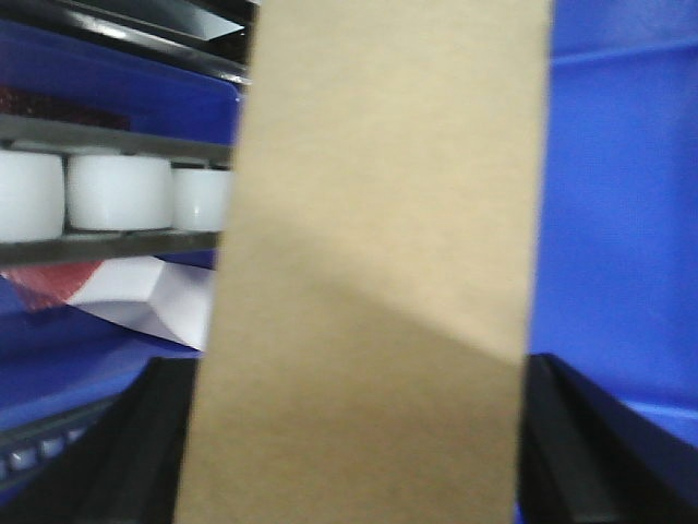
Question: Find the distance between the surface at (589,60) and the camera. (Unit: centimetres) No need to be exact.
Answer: About 28cm.

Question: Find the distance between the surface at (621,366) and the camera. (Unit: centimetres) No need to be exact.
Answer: About 28cm.

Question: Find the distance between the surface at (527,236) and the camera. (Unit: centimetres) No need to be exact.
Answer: About 8cm.

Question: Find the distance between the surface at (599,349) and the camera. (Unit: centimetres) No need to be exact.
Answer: About 29cm.

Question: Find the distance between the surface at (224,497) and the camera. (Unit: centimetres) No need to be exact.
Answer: About 8cm.

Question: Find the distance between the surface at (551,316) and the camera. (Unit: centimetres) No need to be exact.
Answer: About 30cm.

